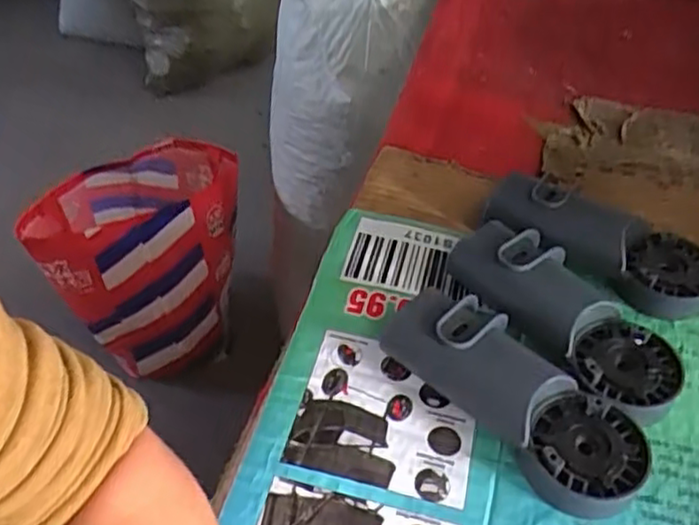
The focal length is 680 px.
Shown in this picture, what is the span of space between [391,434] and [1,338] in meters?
0.225

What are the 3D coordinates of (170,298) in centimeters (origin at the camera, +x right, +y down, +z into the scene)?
(-30.2, 6.1, 115.1)

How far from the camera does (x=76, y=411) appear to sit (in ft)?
0.907

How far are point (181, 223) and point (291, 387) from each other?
740 mm

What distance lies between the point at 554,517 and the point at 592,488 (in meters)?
0.028

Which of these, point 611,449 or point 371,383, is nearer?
point 611,449

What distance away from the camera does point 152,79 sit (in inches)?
75.99

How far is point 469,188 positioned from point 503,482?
251mm

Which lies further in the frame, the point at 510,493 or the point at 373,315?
the point at 373,315

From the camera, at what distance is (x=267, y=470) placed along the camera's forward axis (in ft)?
1.258

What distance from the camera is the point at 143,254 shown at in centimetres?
111.0

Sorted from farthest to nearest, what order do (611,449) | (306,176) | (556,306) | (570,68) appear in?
(306,176) > (570,68) > (556,306) > (611,449)

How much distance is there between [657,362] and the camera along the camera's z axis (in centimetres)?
42.0

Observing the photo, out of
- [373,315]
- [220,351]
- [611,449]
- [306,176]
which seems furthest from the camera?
[220,351]

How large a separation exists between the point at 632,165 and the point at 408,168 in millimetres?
194

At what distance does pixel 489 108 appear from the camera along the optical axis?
0.619m

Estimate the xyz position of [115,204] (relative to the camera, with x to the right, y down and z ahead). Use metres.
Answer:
(-0.424, -0.105, 1.238)

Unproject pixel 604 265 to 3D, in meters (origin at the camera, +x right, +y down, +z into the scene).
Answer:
(0.180, 0.002, 0.482)

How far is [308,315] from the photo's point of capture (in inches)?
18.07

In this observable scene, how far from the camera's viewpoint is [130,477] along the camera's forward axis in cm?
29.0

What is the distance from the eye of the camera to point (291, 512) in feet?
1.201

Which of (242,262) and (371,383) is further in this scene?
(242,262)

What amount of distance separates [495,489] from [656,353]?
13.6 centimetres
